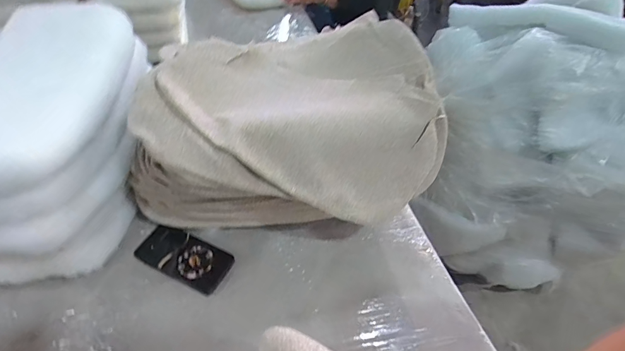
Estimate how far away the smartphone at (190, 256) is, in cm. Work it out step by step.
Edges: (146, 237), (224, 278)
Real span across the line of sight ≈ 15.3 cm
Span in the image = sqrt((224 - 146)^2 + (278 - 237)^2) = 88 px
Focal length ≈ 370 px
Distance from the camera = focal length * real span / span in the image = 370 * 15.3 / 88 = 64.3 cm
